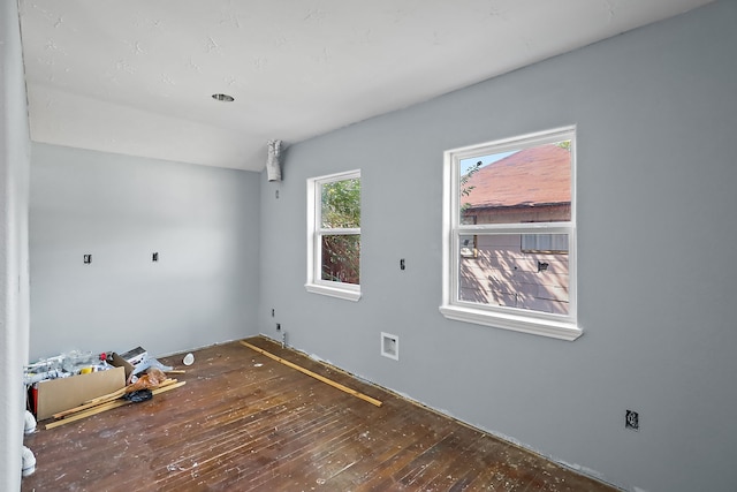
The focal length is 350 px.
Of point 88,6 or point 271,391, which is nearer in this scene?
point 88,6

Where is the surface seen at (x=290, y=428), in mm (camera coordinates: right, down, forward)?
(-577, 1349, 2604)

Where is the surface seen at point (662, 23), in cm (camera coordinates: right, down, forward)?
(153, -116, 183)

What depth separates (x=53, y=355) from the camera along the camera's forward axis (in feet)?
11.4

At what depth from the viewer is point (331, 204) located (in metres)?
4.07

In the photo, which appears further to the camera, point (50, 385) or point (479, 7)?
point (50, 385)

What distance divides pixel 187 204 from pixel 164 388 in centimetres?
218

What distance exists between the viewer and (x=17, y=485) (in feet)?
5.71

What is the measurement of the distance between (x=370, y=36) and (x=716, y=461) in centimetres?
281

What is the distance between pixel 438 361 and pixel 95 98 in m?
3.55

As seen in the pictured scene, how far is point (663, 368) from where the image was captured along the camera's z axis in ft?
6.03

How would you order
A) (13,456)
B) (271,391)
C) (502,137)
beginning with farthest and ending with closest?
(271,391)
(502,137)
(13,456)

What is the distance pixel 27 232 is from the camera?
305 centimetres

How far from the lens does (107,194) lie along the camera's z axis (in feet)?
12.4

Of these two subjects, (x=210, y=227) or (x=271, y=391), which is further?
(x=210, y=227)

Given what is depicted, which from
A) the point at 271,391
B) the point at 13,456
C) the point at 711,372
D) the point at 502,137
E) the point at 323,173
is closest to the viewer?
the point at 13,456

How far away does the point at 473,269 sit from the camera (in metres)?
2.76

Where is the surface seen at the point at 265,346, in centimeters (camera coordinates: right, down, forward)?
(-133, 129, 453)

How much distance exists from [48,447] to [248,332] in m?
2.61

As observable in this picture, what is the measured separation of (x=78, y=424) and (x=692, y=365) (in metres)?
3.97

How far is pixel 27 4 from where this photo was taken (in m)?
1.72

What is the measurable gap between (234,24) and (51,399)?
10.1 ft

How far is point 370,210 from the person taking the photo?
339 centimetres
